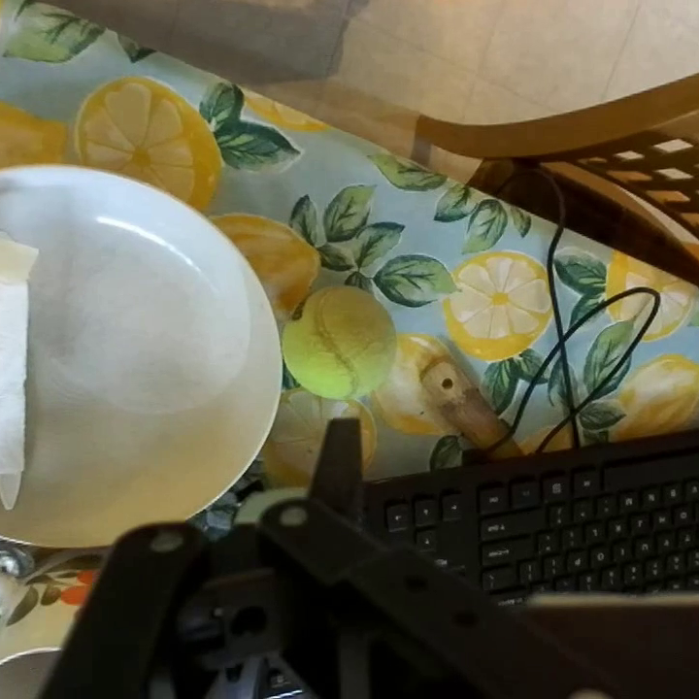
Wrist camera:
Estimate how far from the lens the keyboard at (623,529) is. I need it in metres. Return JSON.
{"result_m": 0.518}

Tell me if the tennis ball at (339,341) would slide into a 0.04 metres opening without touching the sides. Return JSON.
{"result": false}

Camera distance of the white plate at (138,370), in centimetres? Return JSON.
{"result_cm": 42.0}

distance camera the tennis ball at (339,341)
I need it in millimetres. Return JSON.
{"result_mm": 453}

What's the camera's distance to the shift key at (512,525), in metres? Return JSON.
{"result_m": 0.488}

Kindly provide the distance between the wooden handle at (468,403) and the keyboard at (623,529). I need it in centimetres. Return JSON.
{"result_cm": 15.2}

